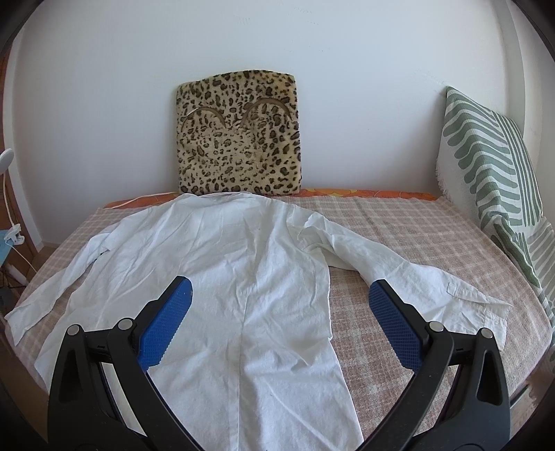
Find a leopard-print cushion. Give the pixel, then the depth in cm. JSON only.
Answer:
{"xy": [239, 134], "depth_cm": 56.2}

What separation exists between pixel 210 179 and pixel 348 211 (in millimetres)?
385

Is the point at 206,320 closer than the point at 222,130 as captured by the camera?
Yes

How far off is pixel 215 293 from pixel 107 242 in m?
0.290

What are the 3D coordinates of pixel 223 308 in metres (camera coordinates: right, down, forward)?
(-0.072, 0.117, 0.260)

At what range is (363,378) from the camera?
0.173 m

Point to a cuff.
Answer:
[485, 309]

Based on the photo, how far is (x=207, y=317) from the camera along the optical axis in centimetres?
24.7

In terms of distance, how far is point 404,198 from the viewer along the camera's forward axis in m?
0.581

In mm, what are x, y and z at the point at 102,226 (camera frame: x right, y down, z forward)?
(-509, 21, 473)

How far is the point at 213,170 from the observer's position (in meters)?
0.586

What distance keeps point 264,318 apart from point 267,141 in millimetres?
452

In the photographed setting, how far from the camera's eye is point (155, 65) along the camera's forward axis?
48.7 cm

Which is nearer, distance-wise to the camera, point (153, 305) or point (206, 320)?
point (153, 305)

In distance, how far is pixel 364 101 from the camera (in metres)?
0.558

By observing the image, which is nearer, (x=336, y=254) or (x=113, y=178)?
(x=336, y=254)

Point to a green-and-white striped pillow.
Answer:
(492, 167)

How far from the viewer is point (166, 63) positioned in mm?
488

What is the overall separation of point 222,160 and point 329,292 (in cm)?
45.8

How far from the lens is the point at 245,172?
22.91 inches
